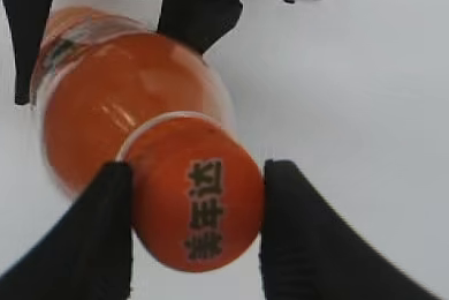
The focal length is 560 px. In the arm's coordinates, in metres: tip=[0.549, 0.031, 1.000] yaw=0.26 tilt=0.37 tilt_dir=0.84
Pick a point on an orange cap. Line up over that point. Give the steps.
Orange cap: pixel (197, 203)
Going straight down, the gripper lands at: (199, 208)
Gap right in the image: about -0.004 m
Gap up in the image: about 0.005 m
Image right, in the arm's axes = (cos(yaw), sin(yaw)) = (cos(0.26), sin(0.26)) = (0.966, 0.257)
Image up, in the arm's axes = (-sin(yaw), cos(yaw)) = (-0.257, 0.966)
Move = gap right * image right + gap up * image up = -0.004 * (0.966, 0.257) + 0.005 * (-0.257, 0.966) = (-0.005, 0.004) m
New position = tip + move = (0.549, 0.031) + (-0.005, 0.004) = (0.544, 0.035) m
Distance to move = sqrt((-0.005)^2 + 0.004^2) = 0.006 m
Lined up already (within 0.02 m)? 0.006 < 0.02, so yes
